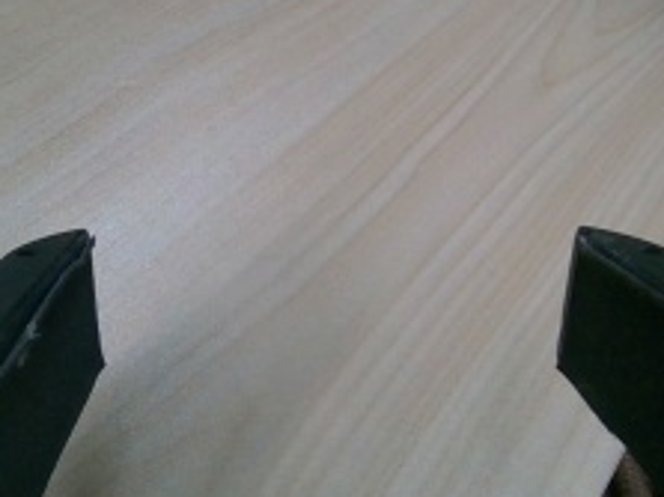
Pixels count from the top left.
In this image, which is closer: point x=272, y=391 or point x=203, y=69?
point x=272, y=391
point x=457, y=251 vs point x=72, y=486, which is further away
point x=457, y=251
How far from the camera would you say point x=156, y=444 is?
about 123 mm
What depth would a depth sensor at the camera report for point x=16, y=84?
about 145 mm
Point x=451, y=412 is how far from the camera?
about 148 mm
Please give distance of point x=72, y=486 from point x=451, y=412.
about 80 mm
How far is point x=156, y=444 from point x=203, y=69?
about 94 mm
